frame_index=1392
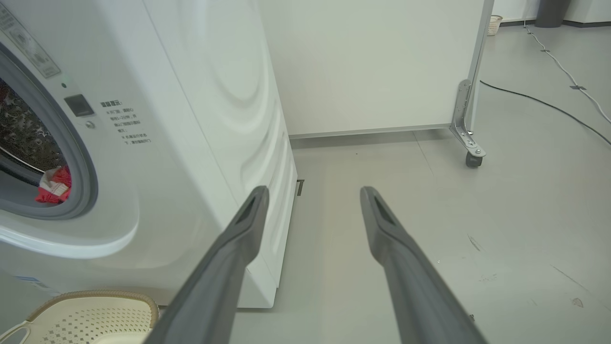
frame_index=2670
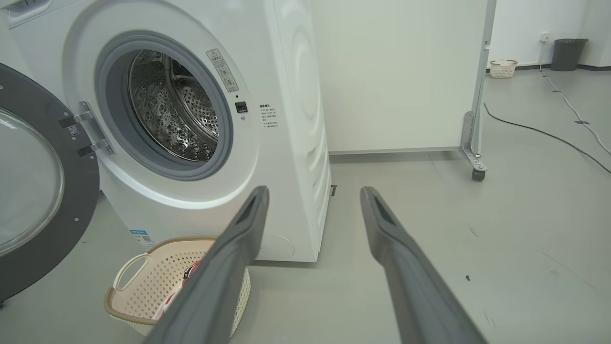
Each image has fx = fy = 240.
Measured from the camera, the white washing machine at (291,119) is 19 inches away.
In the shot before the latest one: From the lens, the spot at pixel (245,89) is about 17 inches away.
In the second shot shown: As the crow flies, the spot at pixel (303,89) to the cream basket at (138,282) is 26 inches.
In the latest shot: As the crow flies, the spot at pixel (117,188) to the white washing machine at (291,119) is 22 inches.
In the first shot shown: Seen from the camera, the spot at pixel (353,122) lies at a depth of 35 inches.
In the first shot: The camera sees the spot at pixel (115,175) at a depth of 12 inches.
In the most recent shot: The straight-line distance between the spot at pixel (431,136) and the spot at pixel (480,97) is 9 inches.
